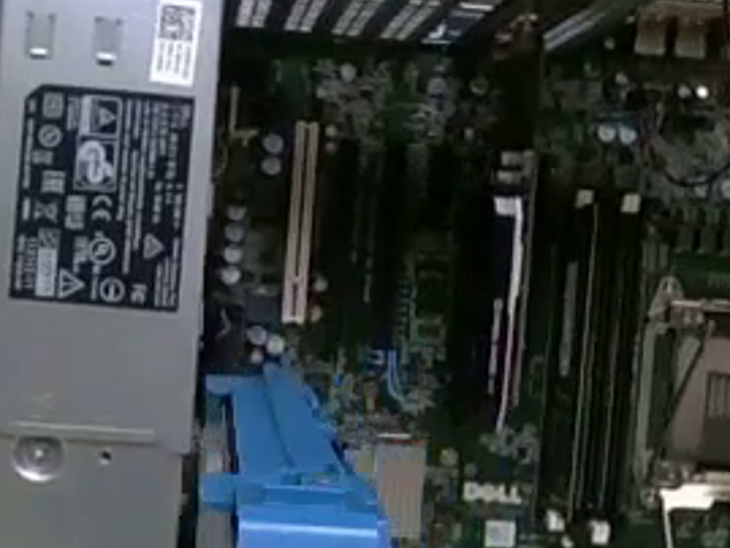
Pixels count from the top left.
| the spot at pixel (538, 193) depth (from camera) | 48.1 cm. |
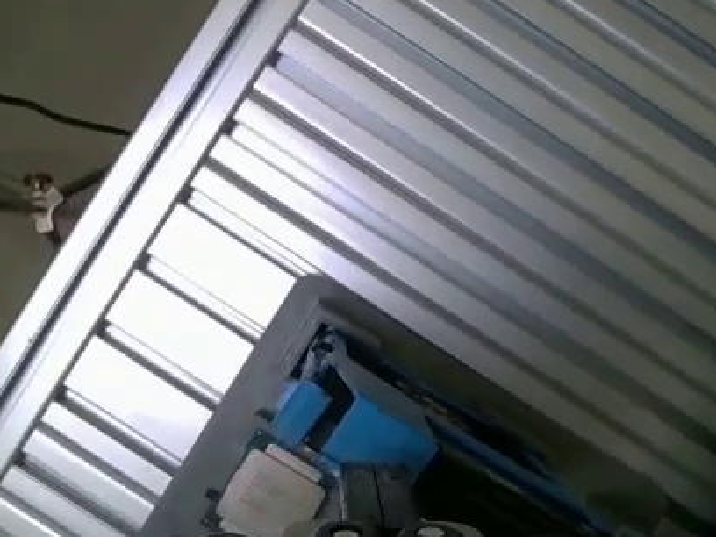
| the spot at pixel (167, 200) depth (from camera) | 33.7 cm. |
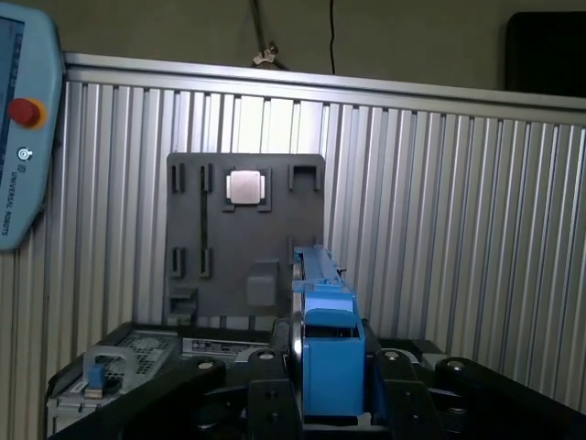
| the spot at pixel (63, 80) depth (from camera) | 46.7 cm. |
